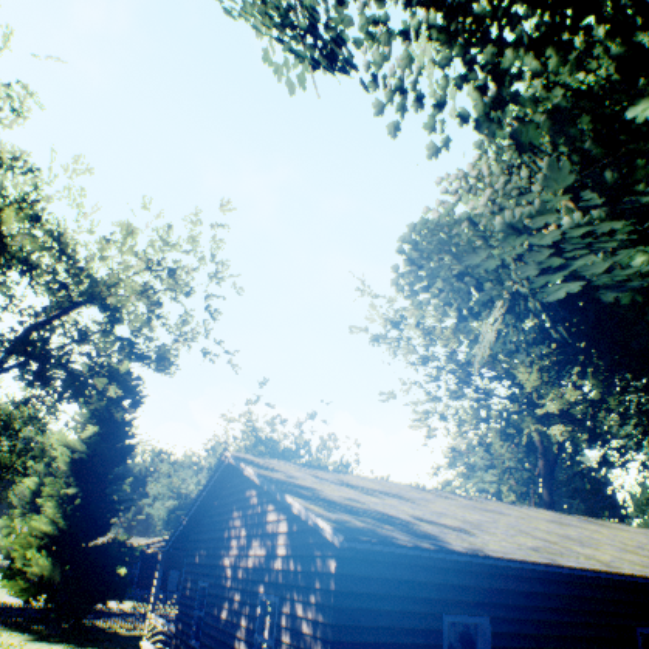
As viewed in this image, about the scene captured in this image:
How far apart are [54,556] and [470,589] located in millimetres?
26210

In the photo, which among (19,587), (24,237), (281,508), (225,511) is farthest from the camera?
(19,587)

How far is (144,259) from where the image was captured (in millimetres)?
22269

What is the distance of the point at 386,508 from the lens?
360 inches

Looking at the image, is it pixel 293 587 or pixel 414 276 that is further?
pixel 414 276

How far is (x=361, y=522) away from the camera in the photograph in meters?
7.30

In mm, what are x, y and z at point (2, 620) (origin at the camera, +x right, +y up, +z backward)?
(-18582, -17144, -26550)

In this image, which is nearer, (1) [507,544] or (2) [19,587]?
(1) [507,544]

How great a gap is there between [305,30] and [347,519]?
921cm

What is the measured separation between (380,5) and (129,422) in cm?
2751

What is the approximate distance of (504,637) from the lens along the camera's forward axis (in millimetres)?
8197

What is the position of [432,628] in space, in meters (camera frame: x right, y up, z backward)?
(1.77, -5.00, -7.65)

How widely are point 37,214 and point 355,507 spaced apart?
17.2 metres

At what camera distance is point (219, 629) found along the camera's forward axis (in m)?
11.0

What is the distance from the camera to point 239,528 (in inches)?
462

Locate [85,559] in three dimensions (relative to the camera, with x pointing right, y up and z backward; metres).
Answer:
(-13.00, -12.93, -25.52)

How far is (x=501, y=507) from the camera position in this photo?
14.2 meters

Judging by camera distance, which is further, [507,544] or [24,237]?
[24,237]

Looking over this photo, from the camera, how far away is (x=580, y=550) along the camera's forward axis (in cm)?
954

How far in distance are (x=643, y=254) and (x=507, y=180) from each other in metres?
7.07

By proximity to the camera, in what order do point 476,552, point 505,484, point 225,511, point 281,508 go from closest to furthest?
point 476,552
point 281,508
point 225,511
point 505,484

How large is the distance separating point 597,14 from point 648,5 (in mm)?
707

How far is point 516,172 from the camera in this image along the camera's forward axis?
1546 centimetres
